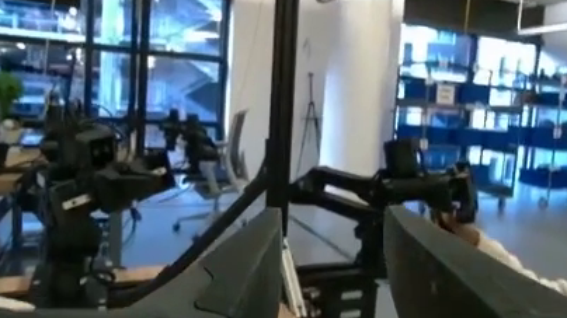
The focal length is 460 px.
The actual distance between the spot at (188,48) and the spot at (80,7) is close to 1.03 meters.
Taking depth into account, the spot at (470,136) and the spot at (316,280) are 4.65 meters apart.
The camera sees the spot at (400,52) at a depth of 4.59 meters.
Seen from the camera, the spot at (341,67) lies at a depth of 4.59 meters.
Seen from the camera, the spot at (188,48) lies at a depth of 4.59 meters.
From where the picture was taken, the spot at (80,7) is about 4.16 meters away.
